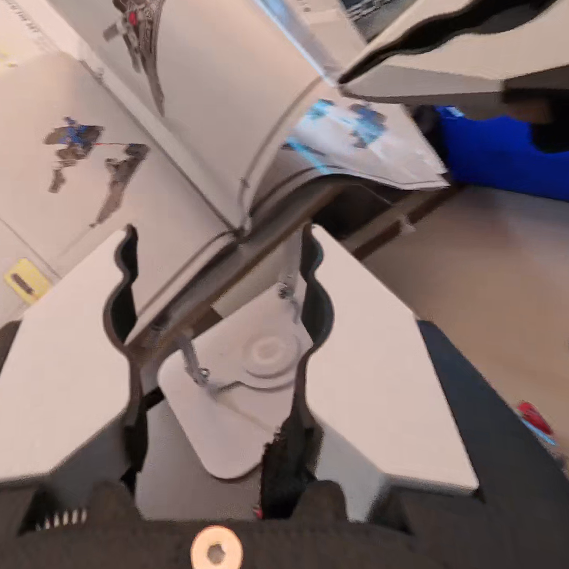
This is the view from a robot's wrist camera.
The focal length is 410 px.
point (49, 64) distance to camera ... 25.4 cm
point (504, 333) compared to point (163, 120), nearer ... point (163, 120)
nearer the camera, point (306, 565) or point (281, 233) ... point (306, 565)
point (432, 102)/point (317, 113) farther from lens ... point (317, 113)
